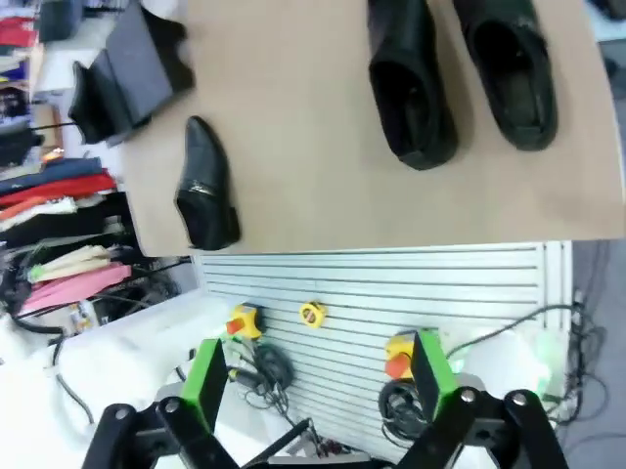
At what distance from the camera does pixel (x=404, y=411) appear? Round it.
69 centimeters
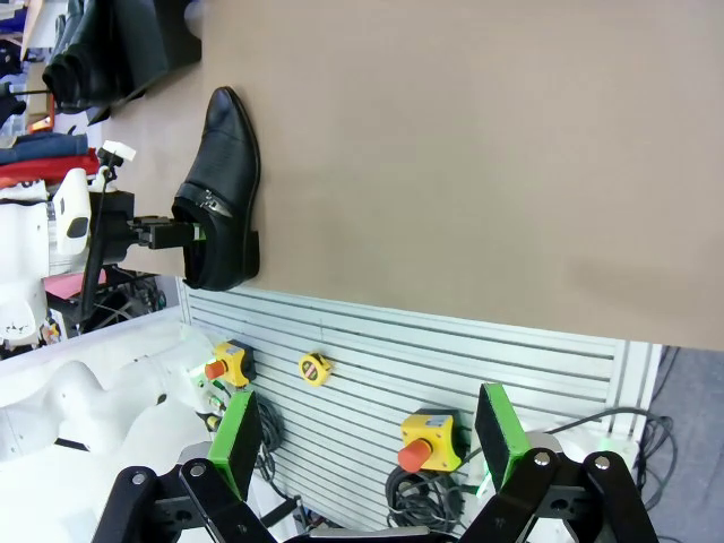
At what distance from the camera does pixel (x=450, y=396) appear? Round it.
58 centimeters
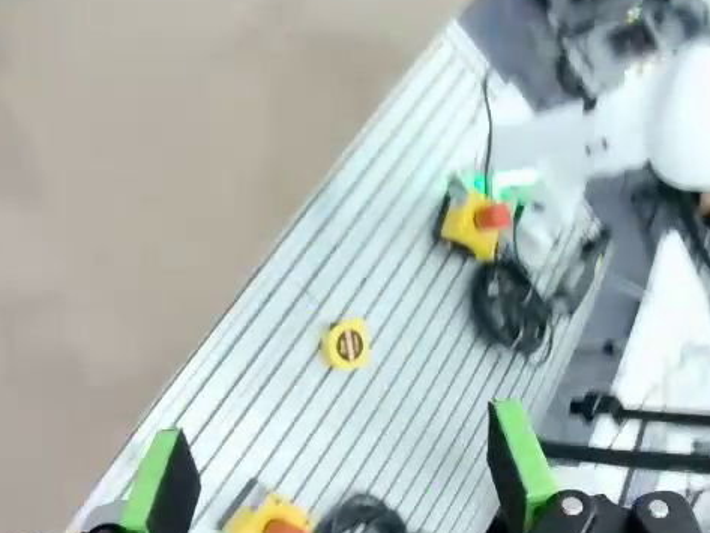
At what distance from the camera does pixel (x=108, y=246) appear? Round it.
40 centimeters
